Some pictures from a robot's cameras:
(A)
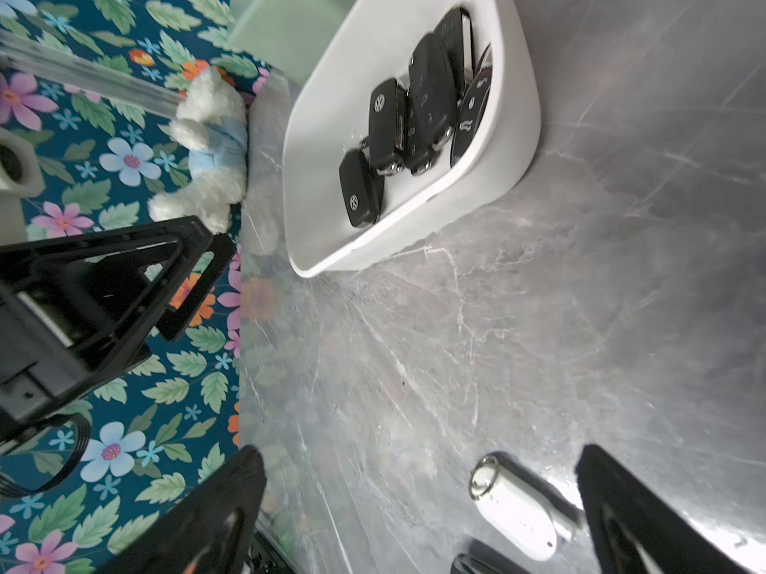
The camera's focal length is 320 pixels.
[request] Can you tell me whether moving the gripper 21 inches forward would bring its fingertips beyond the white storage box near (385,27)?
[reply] Yes
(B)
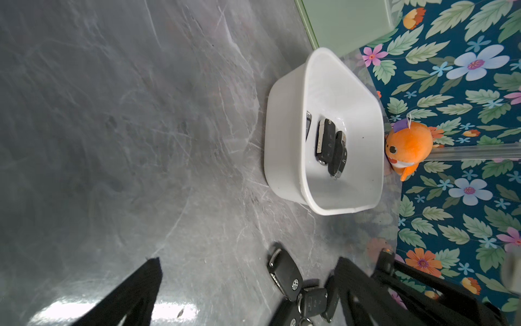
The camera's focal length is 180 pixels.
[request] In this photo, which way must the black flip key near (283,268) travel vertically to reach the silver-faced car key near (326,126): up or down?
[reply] Up
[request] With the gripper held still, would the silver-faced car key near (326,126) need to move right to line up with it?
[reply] No
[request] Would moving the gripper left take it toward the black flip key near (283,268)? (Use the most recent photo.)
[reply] No
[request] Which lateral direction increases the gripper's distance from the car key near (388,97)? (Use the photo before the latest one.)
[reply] Right
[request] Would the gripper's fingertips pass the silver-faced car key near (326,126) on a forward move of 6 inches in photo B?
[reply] No
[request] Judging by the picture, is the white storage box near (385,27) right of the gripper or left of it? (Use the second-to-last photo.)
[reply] Left
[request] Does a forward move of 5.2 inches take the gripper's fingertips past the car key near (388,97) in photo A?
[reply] No
